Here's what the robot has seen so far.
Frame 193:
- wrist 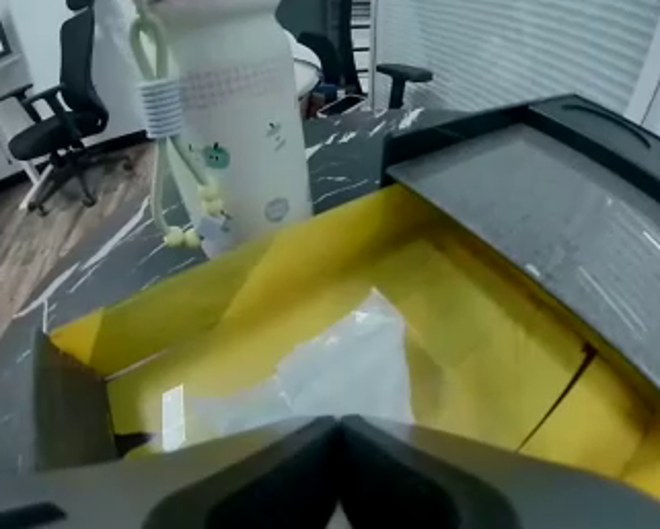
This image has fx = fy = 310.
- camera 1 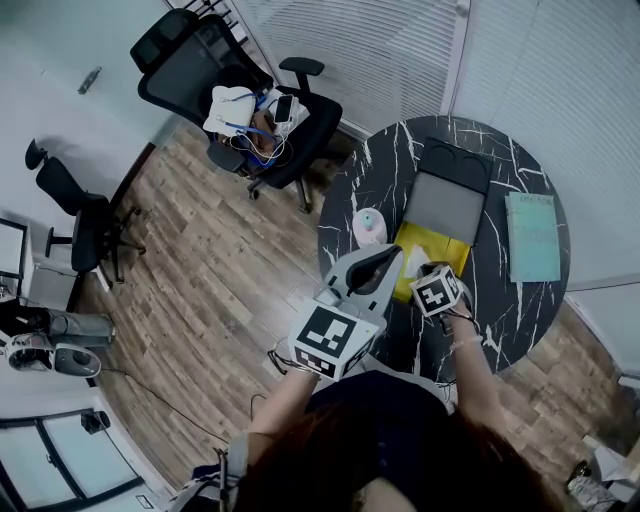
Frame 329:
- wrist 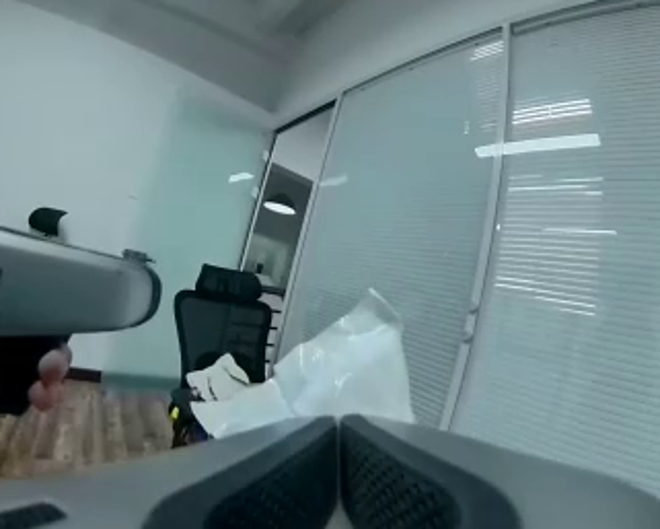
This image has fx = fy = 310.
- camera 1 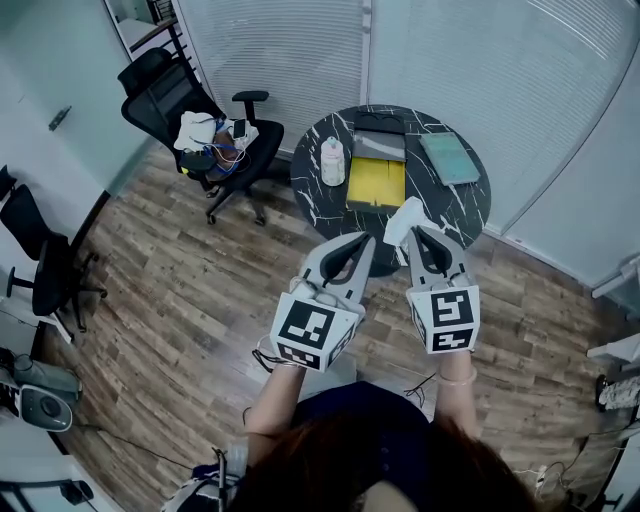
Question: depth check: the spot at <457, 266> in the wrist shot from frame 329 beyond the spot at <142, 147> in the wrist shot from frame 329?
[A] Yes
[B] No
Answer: B

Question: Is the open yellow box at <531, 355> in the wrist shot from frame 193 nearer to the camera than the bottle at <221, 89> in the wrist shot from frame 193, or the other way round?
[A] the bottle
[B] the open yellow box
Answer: A

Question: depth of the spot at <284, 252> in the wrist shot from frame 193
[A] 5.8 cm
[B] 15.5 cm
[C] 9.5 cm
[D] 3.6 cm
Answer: B

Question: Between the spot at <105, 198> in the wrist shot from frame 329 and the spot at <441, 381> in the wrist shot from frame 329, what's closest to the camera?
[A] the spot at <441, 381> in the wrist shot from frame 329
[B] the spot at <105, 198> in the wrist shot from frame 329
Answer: A

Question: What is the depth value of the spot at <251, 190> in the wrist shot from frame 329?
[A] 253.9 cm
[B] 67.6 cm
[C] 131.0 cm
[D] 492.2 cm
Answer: A

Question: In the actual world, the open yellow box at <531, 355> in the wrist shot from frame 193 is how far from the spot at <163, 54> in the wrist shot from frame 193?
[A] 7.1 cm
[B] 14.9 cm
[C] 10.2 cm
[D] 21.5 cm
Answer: D

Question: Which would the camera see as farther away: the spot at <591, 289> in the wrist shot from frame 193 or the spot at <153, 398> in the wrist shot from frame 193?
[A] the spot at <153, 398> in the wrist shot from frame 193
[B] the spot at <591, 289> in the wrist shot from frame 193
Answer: A

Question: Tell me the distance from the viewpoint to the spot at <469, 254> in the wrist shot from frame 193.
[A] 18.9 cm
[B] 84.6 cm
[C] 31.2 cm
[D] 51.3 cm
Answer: A

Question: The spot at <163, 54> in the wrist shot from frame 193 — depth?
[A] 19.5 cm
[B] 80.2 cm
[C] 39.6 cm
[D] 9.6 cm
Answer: D

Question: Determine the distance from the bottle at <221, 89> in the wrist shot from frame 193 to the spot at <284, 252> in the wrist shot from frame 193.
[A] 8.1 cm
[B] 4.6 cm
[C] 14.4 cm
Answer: A

